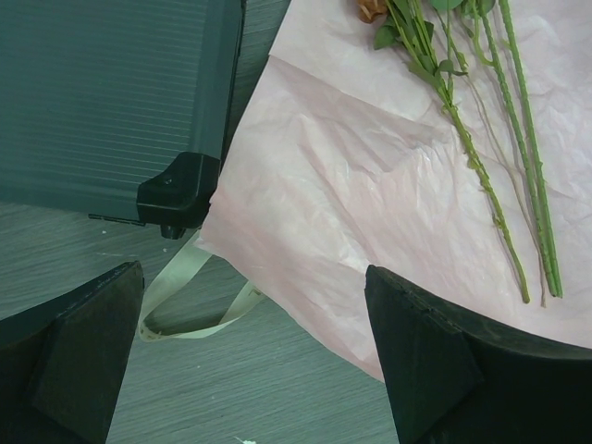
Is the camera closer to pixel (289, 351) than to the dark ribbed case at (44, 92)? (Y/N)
N
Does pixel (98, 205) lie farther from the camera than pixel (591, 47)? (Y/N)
N
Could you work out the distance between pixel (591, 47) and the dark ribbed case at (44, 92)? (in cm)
50.3 cm
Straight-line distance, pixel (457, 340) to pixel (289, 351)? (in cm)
29.7 cm
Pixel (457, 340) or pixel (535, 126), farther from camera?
Pixel (535, 126)
